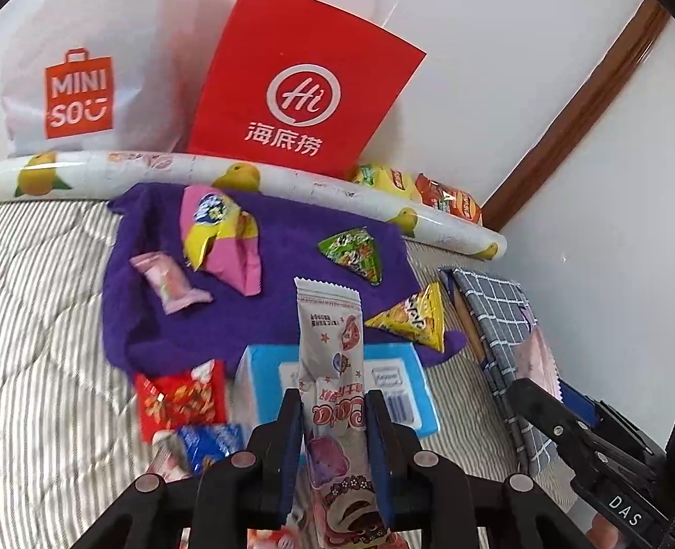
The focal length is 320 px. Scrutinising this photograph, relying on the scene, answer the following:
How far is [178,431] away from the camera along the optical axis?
18.4 centimetres

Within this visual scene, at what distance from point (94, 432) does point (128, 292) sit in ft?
0.374

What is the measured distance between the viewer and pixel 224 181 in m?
0.333

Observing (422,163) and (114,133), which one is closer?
(114,133)

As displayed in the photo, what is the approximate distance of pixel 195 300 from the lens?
252 mm

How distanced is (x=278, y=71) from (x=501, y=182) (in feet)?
2.072

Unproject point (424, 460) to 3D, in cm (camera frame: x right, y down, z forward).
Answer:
(2.3, 4.8, 7.1)

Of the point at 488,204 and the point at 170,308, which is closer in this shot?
the point at 170,308

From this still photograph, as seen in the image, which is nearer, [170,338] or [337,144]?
[170,338]

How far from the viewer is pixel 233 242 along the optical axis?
0.275 m

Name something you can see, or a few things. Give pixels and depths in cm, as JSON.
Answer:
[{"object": "purple cloth", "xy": [287, 269], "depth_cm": 35.3}, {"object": "long snack packet", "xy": [338, 404], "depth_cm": 10.3}]

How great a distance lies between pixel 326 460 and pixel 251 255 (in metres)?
0.254

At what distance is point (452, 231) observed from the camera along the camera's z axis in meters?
0.527

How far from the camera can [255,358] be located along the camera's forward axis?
0.208 metres

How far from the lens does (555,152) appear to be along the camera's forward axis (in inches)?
23.21

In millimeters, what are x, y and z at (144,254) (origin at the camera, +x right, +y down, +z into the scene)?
(-172, -23, 247)

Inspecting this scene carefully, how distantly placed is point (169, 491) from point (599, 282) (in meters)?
0.765

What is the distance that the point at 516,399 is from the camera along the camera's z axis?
0.467 ft
